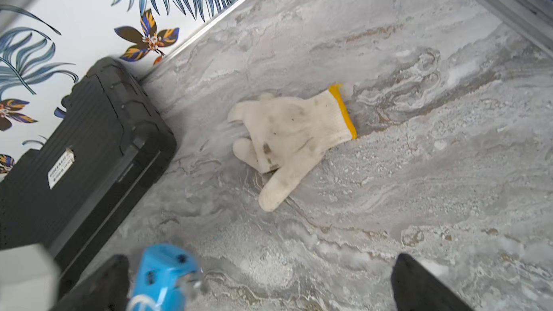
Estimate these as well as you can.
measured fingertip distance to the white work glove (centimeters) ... 26
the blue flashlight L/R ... left
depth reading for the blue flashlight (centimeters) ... 19
